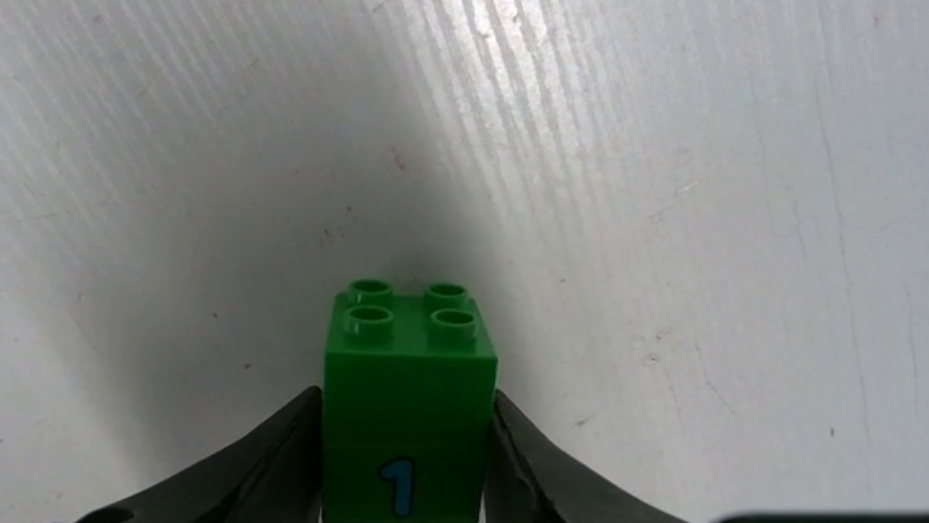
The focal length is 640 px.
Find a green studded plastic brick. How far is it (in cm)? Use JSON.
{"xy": [410, 361], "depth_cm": 11.5}
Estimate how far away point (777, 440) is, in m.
0.167
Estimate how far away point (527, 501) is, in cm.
8.6
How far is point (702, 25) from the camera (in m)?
0.126
